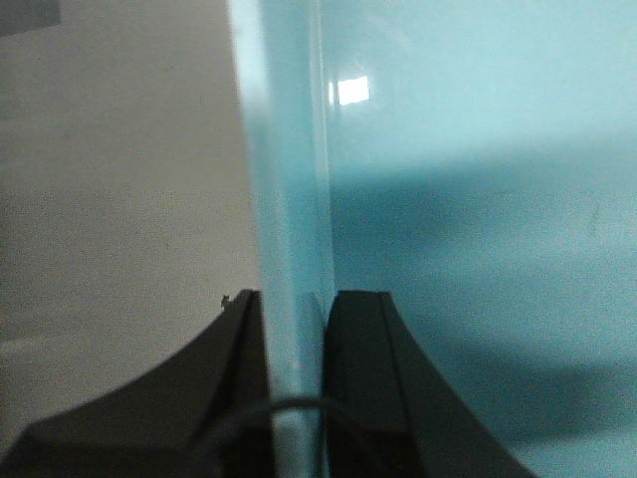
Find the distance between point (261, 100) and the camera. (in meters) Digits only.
0.084
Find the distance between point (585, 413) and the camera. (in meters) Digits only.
0.166
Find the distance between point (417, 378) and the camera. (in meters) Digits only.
0.079
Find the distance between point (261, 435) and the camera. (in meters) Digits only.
0.071
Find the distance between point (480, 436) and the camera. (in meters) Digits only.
0.065
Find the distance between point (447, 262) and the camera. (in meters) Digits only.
0.166
